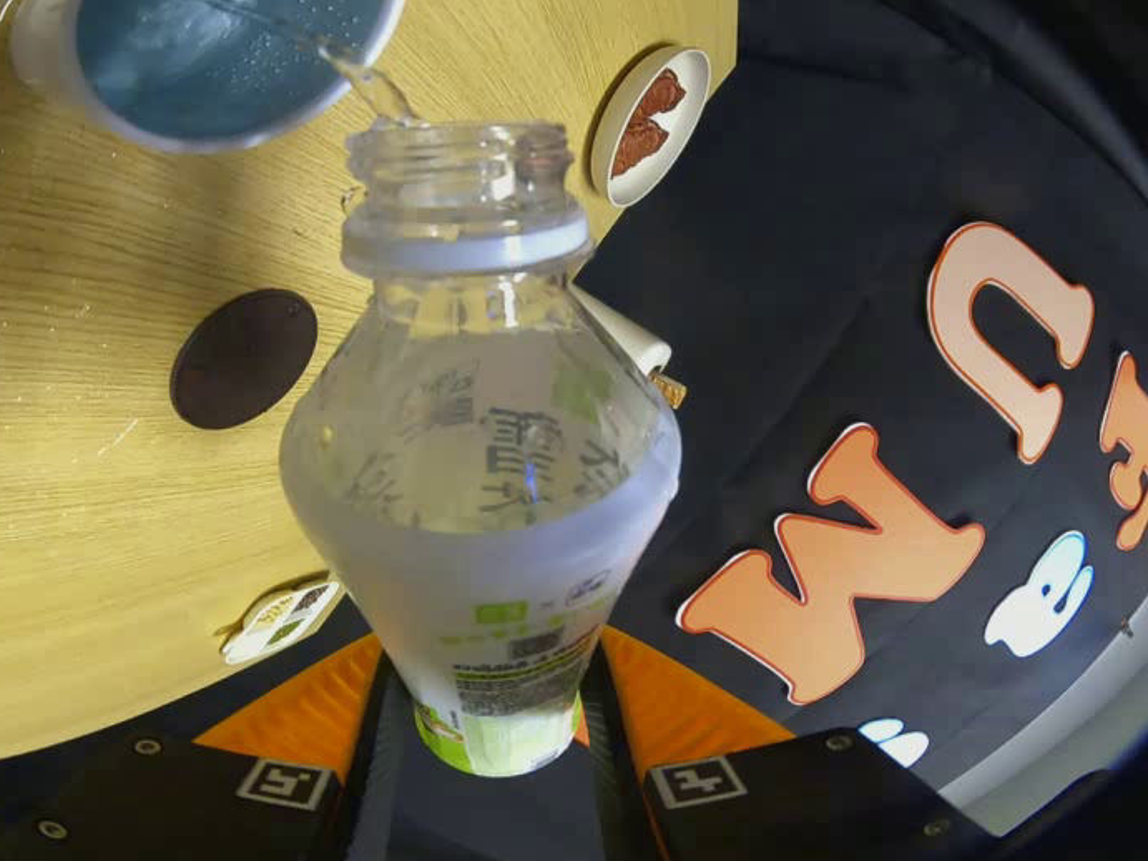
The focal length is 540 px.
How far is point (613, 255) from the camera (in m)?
0.680
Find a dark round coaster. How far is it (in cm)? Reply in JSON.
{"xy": [243, 359], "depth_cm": 26.4}
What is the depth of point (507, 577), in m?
0.066
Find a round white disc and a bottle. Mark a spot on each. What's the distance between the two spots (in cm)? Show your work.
Round white disc: pixel (650, 125), depth ~ 43.1 cm
Bottle: pixel (484, 484), depth ~ 6.5 cm
Offset across the image ~ 34.1 cm
Depth offset = 43.1 - 6.5 = 36.6 cm
Straight-line distance = sqrt(offset across the image**2 + depth offset**2) = sqrt(34.1**2 + 36.6**2) = 50.0 cm
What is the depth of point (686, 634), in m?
0.601
